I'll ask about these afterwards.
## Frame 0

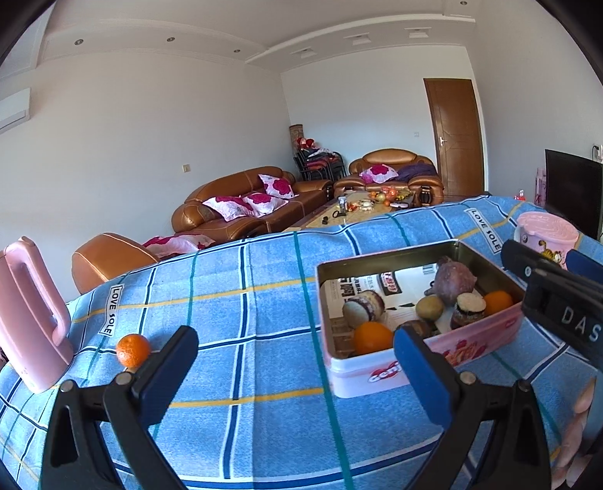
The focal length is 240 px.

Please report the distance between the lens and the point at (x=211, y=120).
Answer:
106.3 inches
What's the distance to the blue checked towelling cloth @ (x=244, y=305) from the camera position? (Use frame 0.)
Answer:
11.5 inches
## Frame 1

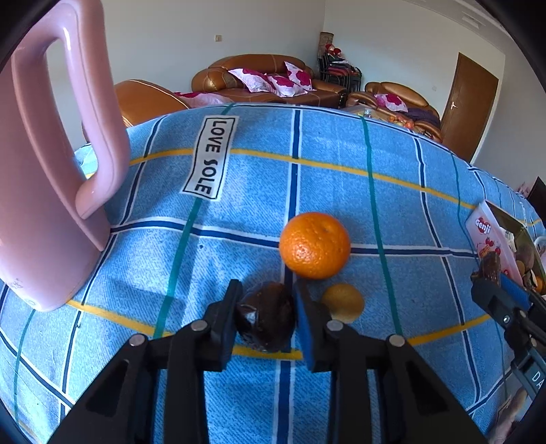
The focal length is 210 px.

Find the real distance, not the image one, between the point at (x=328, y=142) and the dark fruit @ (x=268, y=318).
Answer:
6.9 inches
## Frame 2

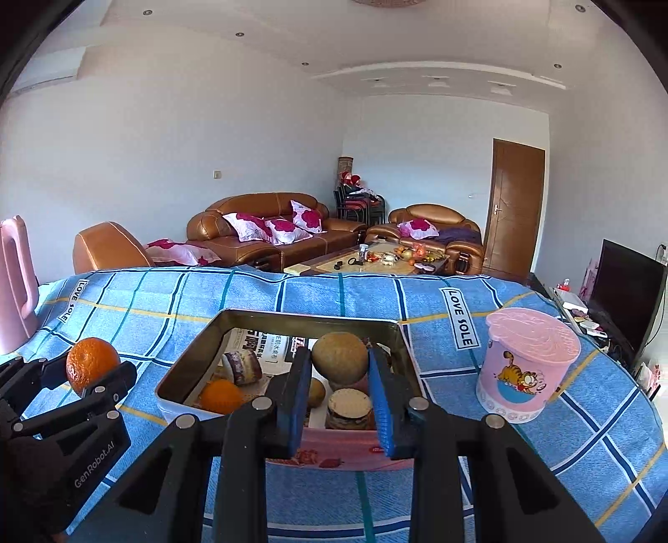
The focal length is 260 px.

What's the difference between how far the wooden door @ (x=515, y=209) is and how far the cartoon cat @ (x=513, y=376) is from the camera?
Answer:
119.4 inches
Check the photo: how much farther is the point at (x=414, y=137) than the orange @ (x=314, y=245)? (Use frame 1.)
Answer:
3.2 inches
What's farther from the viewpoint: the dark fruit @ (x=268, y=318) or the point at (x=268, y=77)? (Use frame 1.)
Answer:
the point at (x=268, y=77)
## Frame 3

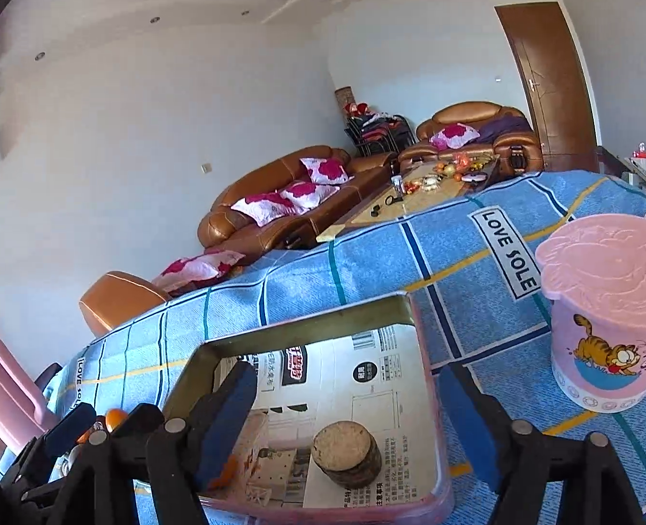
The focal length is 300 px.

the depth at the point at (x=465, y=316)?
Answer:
8.4 inches
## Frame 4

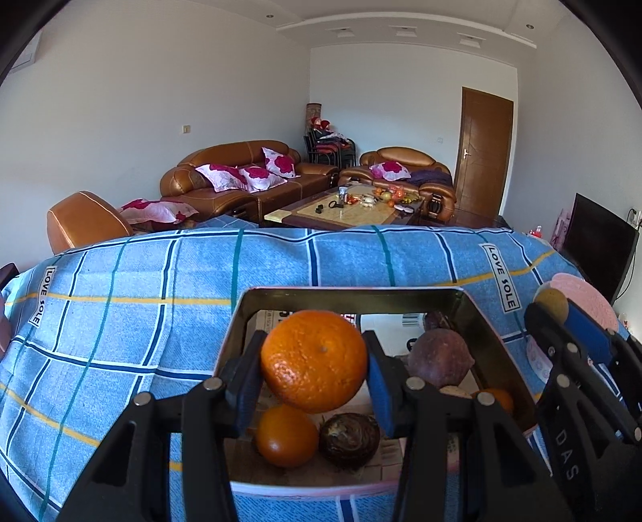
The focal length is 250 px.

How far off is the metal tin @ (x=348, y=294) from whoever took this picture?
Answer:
8.2 inches
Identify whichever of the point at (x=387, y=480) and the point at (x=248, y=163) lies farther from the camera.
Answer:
the point at (x=248, y=163)
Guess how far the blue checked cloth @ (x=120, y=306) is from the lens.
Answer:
8.2 inches
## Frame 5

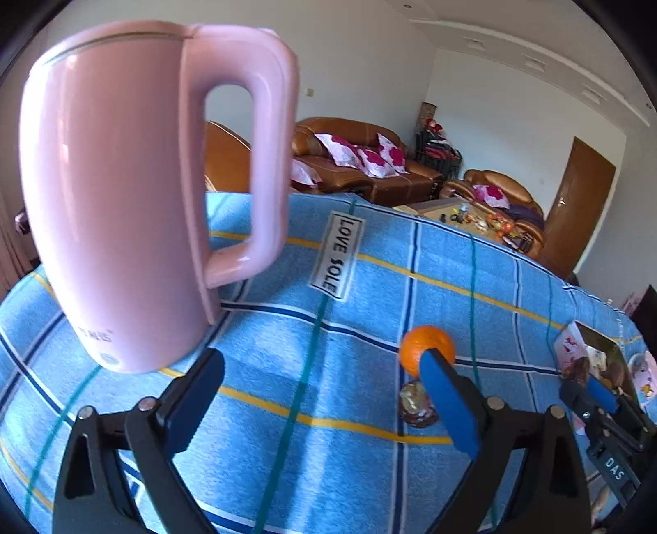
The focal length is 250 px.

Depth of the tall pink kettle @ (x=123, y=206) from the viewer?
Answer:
3.6 inches
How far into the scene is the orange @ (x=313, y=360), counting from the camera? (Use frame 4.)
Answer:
3.5 inches
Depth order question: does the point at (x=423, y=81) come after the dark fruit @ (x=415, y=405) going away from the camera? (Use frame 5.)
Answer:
yes
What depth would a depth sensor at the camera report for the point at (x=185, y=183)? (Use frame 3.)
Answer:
96.0 inches
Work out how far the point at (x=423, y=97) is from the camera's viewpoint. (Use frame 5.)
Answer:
126.3 inches
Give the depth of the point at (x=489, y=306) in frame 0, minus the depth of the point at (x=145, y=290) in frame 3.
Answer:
-34.9 inches
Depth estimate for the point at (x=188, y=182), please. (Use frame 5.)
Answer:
4.7 inches
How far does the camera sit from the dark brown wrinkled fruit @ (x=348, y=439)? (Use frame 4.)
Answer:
4.5 inches
